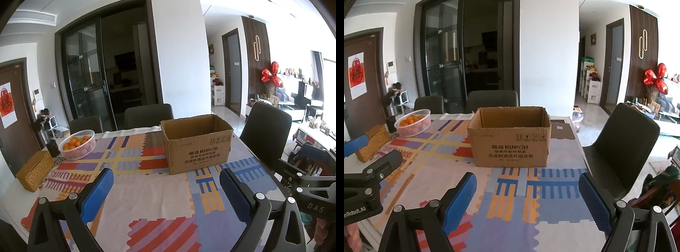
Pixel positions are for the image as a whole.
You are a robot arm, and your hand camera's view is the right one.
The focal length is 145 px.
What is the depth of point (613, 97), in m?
3.068
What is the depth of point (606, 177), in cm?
69.0
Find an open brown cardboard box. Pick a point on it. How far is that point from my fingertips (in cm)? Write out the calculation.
Where the fingertips would meet: pixel (528, 172), depth ≈ 12.9 cm
Open brown cardboard box: pixel (510, 137), depth ≈ 39.0 cm
Forward = object depth - fingertip depth = 39.0 - 12.9 = 26.1 cm
Right of the fingertips ≈ -4.7 cm
Down from the fingertips ≈ -2.2 cm
Straight-line distance = √(forward² + right² + down²) = √(26.1² + (-4.7)² + (-2.2)²) = 26.6 cm
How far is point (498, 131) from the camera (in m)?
0.379
